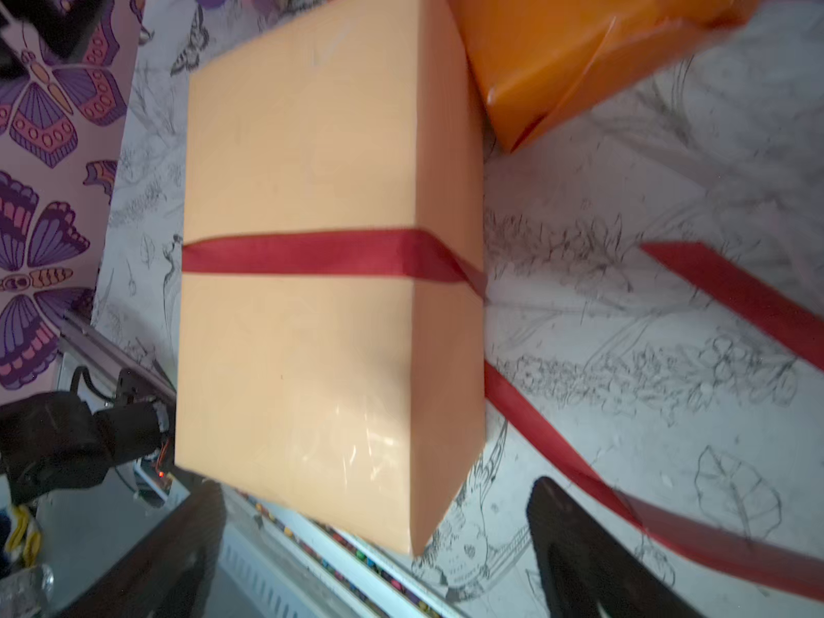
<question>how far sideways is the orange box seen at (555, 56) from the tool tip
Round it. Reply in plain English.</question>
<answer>Maybe 9 cm right.</answer>
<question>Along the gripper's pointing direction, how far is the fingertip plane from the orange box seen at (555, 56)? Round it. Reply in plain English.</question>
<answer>Estimated 14 cm.</answer>
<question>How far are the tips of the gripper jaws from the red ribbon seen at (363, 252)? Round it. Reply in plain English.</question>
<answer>About 9 cm from the red ribbon seen at (363, 252).</answer>
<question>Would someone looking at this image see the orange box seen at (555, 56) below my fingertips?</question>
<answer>No.</answer>
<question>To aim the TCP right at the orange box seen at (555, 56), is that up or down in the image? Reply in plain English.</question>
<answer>Nudge it up.</answer>
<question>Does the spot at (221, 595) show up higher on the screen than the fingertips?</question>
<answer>No.</answer>
